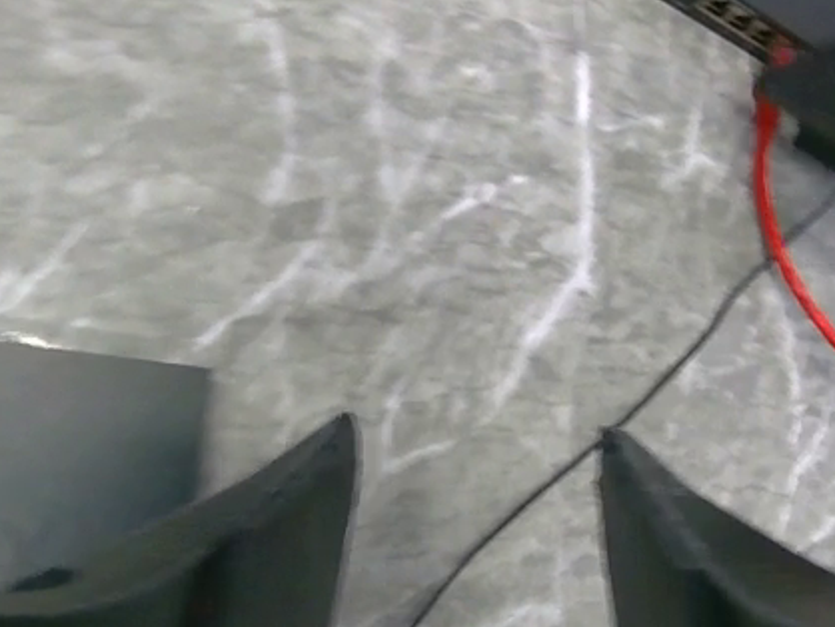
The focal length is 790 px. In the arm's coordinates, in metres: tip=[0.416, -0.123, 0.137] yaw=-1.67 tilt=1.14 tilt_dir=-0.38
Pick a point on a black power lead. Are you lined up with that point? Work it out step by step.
Black power lead: at (804, 224)
Where the gripper would land if lowered straight down: (300, 460)
Offset right in the picture: about 0.240 m
Offset up in the picture: about 0.121 m
Picture right, in the arm's axes = (cos(yaw), sin(yaw)) = (cos(-1.67), sin(-1.67)) = (-0.099, -0.995)
Picture up, in the arm's axes = (-sin(yaw), cos(yaw)) = (0.995, -0.099)
Move = offset right * picture right + offset up * picture up = 0.240 * (-0.099, -0.995) + 0.121 * (0.995, -0.099) = (0.097, -0.251) m
Goal = tip + move = (0.416, -0.123) + (0.097, -0.251) = (0.513, -0.374) m
Distance to move = sqrt(0.097^2 + (-0.251)^2) = 0.269 m
Lined up (within 0.02 m)? 0.269 >= 0.02, so no
